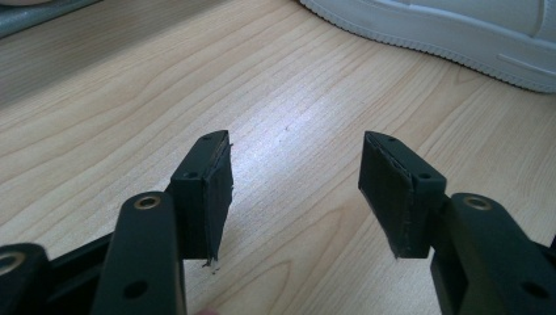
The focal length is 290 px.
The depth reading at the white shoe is 0.194 m.
